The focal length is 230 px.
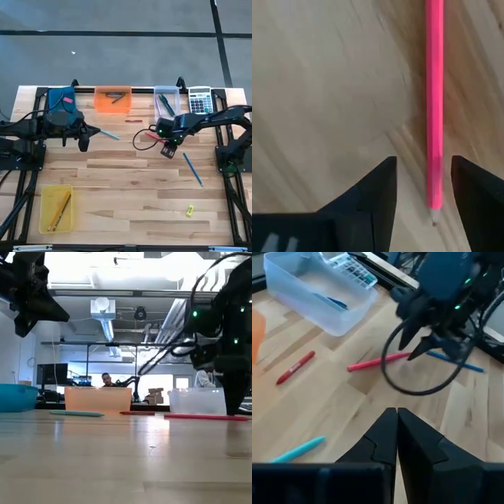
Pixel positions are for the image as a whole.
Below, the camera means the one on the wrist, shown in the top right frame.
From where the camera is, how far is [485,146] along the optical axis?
10.9 cm

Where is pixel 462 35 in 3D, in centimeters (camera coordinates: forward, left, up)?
(10.0, -3.9, 4.2)

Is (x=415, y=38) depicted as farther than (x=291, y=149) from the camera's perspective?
No

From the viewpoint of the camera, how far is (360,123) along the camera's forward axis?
0.116 meters

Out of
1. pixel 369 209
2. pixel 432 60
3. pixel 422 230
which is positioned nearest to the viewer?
pixel 369 209

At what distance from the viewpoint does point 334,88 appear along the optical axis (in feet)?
0.375

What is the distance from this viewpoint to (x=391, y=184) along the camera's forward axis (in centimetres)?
8.3

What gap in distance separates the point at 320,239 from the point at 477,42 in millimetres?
101

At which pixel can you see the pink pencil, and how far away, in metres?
[435, 105], 0.107 metres

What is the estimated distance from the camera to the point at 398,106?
0.366 feet

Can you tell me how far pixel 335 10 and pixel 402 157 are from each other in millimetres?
77

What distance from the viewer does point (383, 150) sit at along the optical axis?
0.118 metres

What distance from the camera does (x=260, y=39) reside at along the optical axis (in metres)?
0.114

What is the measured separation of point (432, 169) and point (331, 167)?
5.3cm

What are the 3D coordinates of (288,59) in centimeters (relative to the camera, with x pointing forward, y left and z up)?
(11.4, 4.3, 3.2)

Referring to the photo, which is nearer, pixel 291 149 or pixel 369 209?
pixel 369 209

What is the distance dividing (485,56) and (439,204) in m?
0.078

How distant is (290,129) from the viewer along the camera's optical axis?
122 mm
